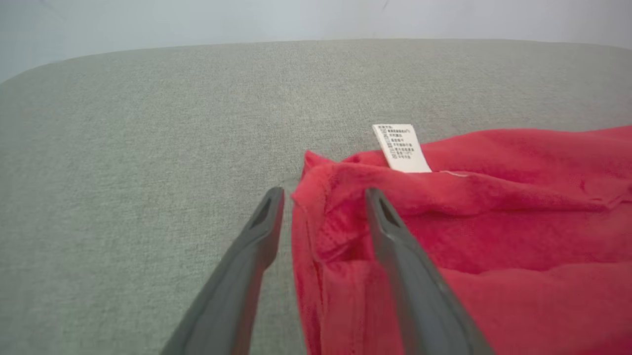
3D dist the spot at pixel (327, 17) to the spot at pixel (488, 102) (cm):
37
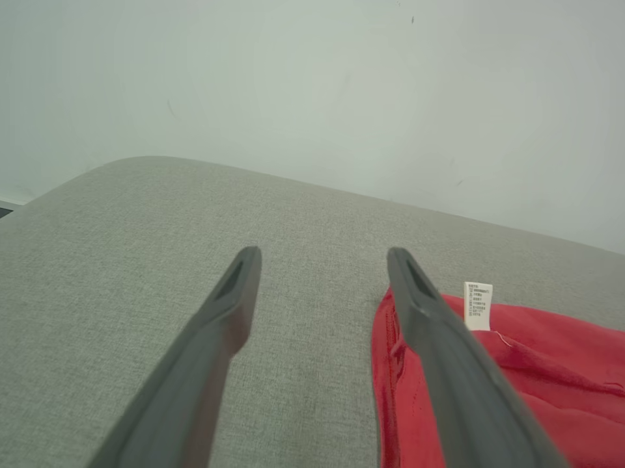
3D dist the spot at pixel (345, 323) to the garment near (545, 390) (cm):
15
